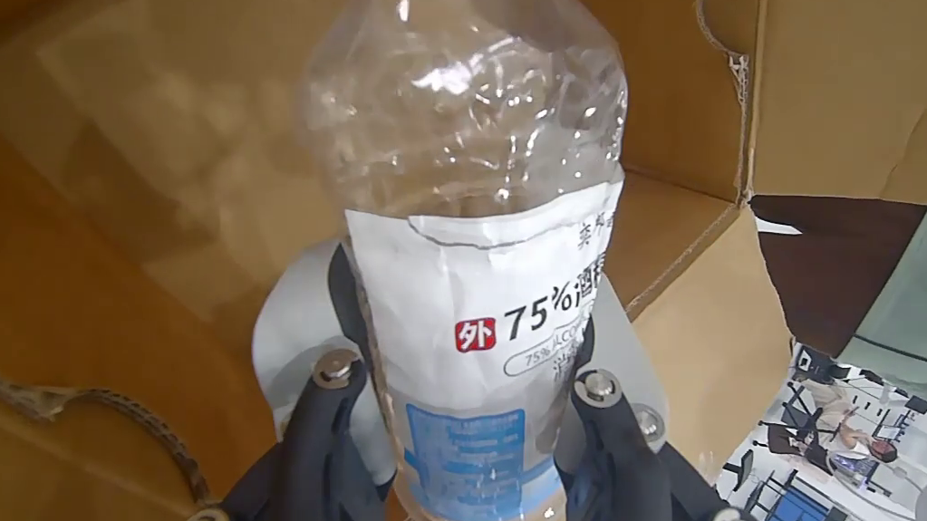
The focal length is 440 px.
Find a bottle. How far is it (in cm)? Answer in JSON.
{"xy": [464, 96], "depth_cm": 6.5}
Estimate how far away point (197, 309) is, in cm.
24.7
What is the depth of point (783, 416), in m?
4.401
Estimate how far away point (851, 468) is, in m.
4.100
